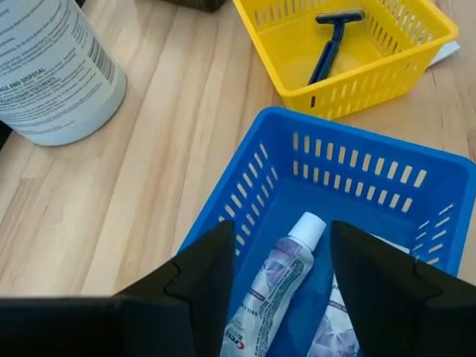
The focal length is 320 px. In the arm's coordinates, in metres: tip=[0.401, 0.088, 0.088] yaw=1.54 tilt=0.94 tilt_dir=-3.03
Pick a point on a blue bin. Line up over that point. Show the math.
Blue bin: pixel (313, 165)
Going straight down, the gripper lands at: (304, 299)
Gap right in the image: about 0.014 m
Gap up in the image: about 0.074 m
Image right, in the arm's axes = (cos(yaw), sin(yaw)) = (cos(1.54), sin(1.54)) = (0.031, 1.000)
Image up, in the arm's axes = (-sin(yaw), cos(yaw)) = (-1.000, 0.031)
Move = gap right * image right + gap up * image up = 0.014 * (0.031, 1.000) + 0.074 * (-1.000, 0.031) = (-0.074, 0.016) m
Target = tip + move = (0.401, 0.088) + (-0.074, 0.016) = (0.327, 0.104) m
Length of the move = sqrt((-0.074)^2 + 0.016^2) = 0.076 m
Lined up before the move (within 0.02 m)? 0.076 >= 0.02, so no
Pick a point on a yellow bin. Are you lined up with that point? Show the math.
Yellow bin: pixel (393, 43)
Going straight down, the gripper lands at: (304, 299)
Gap right in the image: about 0.084 m
Gap up in the image: about 0.176 m
Image right, in the arm's axes = (cos(yaw), sin(yaw)) = (cos(1.54), sin(1.54)) = (0.031, 1.000)
Image up, in the arm's axes = (-sin(yaw), cos(yaw)) = (-1.000, 0.031)
Move = gap right * image right + gap up * image up = 0.084 * (0.031, 1.000) + 0.176 * (-1.000, 0.031) = (-0.173, 0.089) m
Target = tip + move = (0.401, 0.088) + (-0.173, 0.089) = (0.228, 0.177) m
Length of the move = sqrt((-0.173)^2 + 0.089^2) = 0.195 m
Lined up (within 0.02 m)? 0.195 >= 0.02, so no
